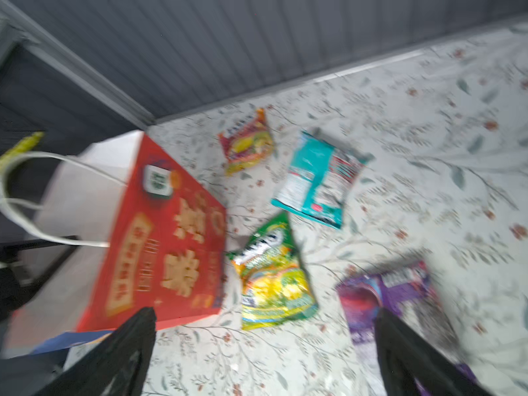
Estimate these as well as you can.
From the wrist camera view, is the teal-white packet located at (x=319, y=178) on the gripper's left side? No.
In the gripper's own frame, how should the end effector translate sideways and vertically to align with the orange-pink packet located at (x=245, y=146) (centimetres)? The in-plane displacement from the gripper axis to the orange-pink packet located at (x=245, y=146) amounts to 5.1 cm to the left and 4.5 cm down.
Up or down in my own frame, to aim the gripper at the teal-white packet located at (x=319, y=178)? For pointing at the teal-white packet located at (x=319, y=178), the required vertical shift in the tool frame is down.
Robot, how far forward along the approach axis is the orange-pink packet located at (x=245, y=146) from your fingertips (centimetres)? It's 42.8 cm.
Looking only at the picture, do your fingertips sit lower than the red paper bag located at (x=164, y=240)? Yes.
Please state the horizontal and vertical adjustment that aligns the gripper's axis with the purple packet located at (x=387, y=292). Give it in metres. The sideways and vertical offset from the gripper's axis to the purple packet located at (x=387, y=292) is 0.156 m to the right and 0.146 m down.
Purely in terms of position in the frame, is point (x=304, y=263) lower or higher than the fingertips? In the frame, point (x=304, y=263) appears higher than the fingertips.
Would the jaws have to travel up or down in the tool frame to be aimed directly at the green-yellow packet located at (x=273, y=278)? In the gripper frame, the vertical direction toward the green-yellow packet located at (x=273, y=278) is down.
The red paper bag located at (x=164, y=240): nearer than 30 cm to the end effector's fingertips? Yes.
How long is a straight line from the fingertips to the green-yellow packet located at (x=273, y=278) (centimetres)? About 29.0 cm from the green-yellow packet located at (x=273, y=278).
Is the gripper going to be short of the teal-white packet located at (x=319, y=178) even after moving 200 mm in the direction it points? Yes.
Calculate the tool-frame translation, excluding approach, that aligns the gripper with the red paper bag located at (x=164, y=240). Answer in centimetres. To center the red paper bag located at (x=164, y=240) on the tool axis, the gripper moves 13.8 cm to the left and 9.5 cm down.
